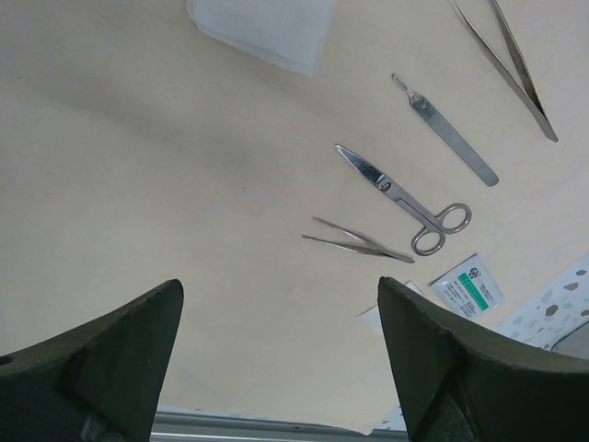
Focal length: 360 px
[request] If I'm looking through this camera, how far away is the surface at (x=223, y=312)? Use a full sentence.
[reply] Looking through the camera, the surface at (x=223, y=312) is about 28.4 centimeters away.
[request] Give the 3D distance separating the surface at (x=380, y=127) and the surface at (x=331, y=331). Use a full sentence.
[reply] The estimated distance from the surface at (x=331, y=331) to the surface at (x=380, y=127) is 19.2 centimeters.
[request] closest to cam between the surface at (x=331, y=331) and the surface at (x=538, y=168)? Use a full sentence.
[reply] Checking the surface at (x=331, y=331) against the surface at (x=538, y=168), the one with less depth is the surface at (x=538, y=168).
